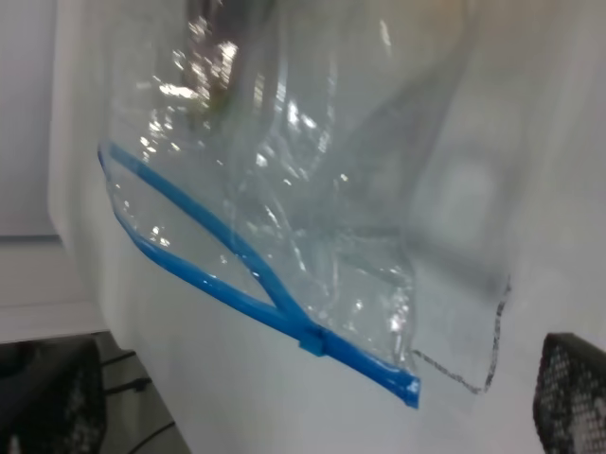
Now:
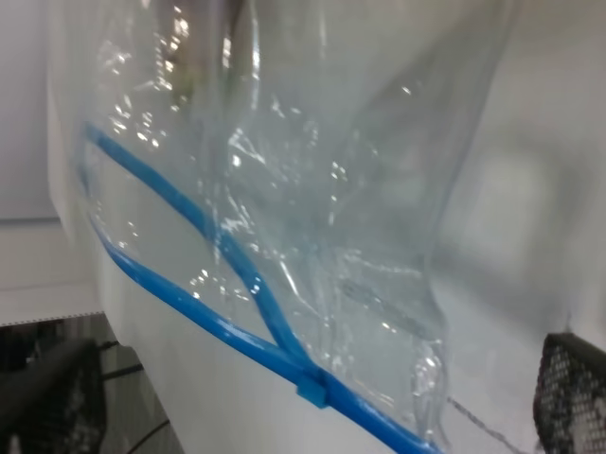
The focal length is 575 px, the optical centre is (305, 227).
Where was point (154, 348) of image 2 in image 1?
[156, 348]
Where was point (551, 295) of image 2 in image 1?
[495, 263]
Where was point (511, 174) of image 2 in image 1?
[467, 175]
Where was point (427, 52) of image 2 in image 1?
[405, 84]
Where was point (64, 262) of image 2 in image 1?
[53, 282]
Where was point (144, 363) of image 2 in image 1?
[146, 363]
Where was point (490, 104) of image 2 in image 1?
[452, 123]
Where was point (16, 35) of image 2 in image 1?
[26, 62]
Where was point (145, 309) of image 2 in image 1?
[148, 313]
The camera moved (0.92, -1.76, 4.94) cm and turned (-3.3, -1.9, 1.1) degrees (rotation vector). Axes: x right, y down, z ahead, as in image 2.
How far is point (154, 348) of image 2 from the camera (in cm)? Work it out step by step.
Match in image 1: (156, 348)
Lens distortion: small
With the camera's turn undone = (156, 348) rotated by (3.3, 1.9, -1.1) degrees = (180, 316)
Shift in y = 316 − 348 = -32 px
Pixels from centre = 316 − 227 = 89 px
Depth = (focal length × move down − pixels from centre × move ahead) / shift = (575 × (-1.76) − 89 × 4.94) / (-32) = (-1012 − 439.66) / (-32) = -1451.66 / (-32) = 45.4 cm
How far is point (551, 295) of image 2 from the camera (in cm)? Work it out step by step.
Match in image 1: (495, 263)
Lens distortion: small
With the camera's turn undone = (495, 263) rotated by (3.3, 1.9, -1.1) degrees = (516, 226)
Shift in y = 226 − 295 = -69 px
Pixels from centre = 226 − 227 = -1 px
Depth = (focal length × move down − pixels from centre × move ahead) / shift = (575 × (-1.76) − (-1) × 4.94) / (-69) = (-1012 − (-4.94)) / (-69) = -1007.06 / (-69) = 14.6 cm
